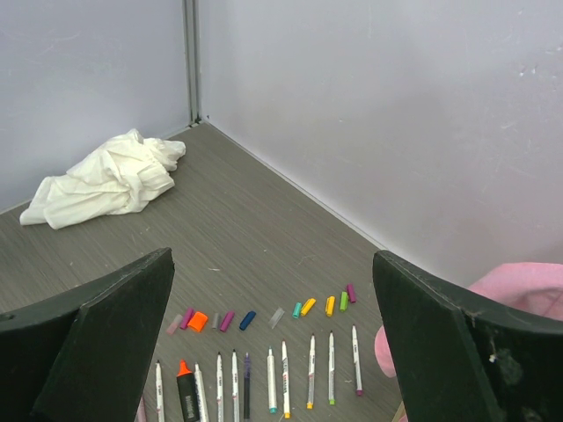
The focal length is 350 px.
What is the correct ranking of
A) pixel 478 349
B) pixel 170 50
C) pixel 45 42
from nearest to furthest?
pixel 478 349 → pixel 45 42 → pixel 170 50

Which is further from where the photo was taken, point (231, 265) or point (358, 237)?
point (358, 237)

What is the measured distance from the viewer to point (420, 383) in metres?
0.100

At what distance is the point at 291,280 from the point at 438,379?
66.7 centimetres

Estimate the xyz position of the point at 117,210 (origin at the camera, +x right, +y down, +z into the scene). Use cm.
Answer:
(-36.8, -1.0, 79.4)

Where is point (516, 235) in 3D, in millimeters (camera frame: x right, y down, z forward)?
(441, 37, 628)

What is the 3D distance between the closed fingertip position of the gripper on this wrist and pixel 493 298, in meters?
0.227

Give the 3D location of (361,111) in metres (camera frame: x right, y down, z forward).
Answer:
(0.176, -0.216, 0.719)

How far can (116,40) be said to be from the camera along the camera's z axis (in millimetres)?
795

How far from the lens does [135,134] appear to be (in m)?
0.825

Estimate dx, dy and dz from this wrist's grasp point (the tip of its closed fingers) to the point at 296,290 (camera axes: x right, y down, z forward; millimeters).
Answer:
(43, 142, 582)

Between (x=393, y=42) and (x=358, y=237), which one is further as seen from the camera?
(x=358, y=237)

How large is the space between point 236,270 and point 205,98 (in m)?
0.574

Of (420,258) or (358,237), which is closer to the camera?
(420,258)

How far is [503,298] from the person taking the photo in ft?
0.900

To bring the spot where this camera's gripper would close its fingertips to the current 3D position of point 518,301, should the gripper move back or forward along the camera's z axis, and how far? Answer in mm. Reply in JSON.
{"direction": "forward", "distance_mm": 122}

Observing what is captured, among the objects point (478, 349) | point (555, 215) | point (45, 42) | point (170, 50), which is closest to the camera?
point (478, 349)

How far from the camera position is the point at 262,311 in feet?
2.268

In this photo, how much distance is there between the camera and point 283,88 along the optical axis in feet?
2.707

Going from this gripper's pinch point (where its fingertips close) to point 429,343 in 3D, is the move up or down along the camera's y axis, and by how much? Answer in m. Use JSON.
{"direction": "down", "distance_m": 0.017}

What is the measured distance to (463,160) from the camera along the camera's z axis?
0.628m

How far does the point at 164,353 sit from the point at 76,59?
654mm

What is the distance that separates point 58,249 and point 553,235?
94.7 centimetres

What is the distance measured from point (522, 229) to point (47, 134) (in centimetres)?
102.0

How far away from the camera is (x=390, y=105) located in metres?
0.670

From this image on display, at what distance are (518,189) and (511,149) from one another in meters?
0.075

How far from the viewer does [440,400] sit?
0.088 metres
